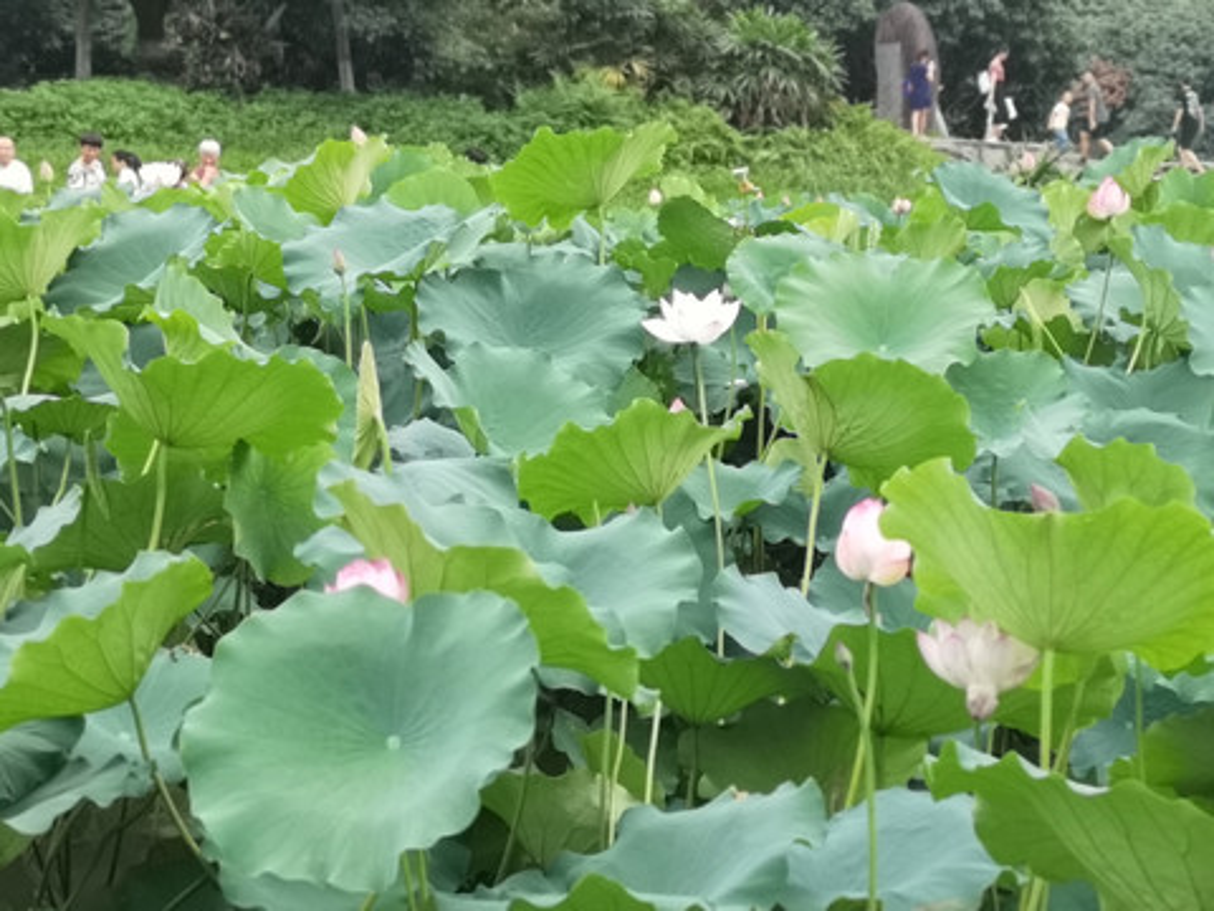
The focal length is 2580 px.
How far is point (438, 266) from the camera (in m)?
3.902
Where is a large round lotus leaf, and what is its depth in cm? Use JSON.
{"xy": [357, 730], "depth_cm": 344.7}
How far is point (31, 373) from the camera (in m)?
3.839
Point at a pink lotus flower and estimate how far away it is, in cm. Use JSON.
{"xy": [977, 661], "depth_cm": 345.1}
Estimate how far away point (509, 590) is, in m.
3.463
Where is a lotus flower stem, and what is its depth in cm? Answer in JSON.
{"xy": [165, 790], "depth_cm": 349.0}
